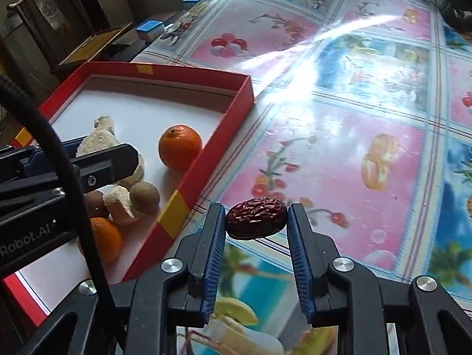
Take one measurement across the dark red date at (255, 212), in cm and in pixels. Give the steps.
True size ≈ 1.9 cm
Endpoints: (253, 197), (259, 238)
Apparent size = sqrt((259 - 253)^2 + (238 - 197)^2) = 41 px
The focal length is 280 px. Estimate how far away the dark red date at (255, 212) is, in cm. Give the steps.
Distance from the camera = focal length * true size / apparent size = 280 * 1.9 / 41 = 13.0 cm
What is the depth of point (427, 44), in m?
0.286
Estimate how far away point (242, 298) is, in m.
0.148
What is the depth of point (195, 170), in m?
0.190
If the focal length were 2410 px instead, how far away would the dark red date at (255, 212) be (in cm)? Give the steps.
Distance from the camera = focal length * true size / apparent size = 2410 * 1.9 / 41 = 111.7 cm
